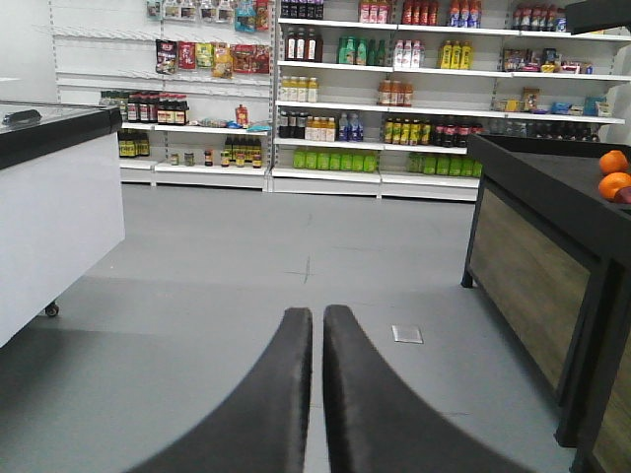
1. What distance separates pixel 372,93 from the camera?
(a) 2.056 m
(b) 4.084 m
b
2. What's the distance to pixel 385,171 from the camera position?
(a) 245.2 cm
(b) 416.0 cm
b
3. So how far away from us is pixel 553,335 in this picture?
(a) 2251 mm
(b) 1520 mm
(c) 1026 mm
b
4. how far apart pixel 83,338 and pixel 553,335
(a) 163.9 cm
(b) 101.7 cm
a
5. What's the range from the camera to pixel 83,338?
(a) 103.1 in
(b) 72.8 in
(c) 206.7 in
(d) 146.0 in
b
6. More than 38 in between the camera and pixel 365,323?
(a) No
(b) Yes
b
